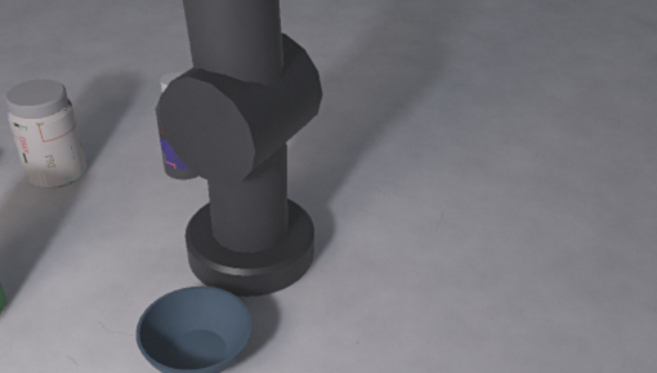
### What's the camera depth reading for the spot at column 296, row 240?
653 mm

### Give me the range from the camera to the jar at column 45, row 133.
718 mm

### I want to know how far the spot at column 192, row 194 is from the camera.
763 mm

### Guess how far the bowl at column 193, row 332 is from the lens.
598 mm

### The spot at column 179, row 372 is how far from the camera?
526 mm

### Who's farther from the camera here, the spot at column 62, row 128 or the spot at column 323, row 316?
the spot at column 62, row 128

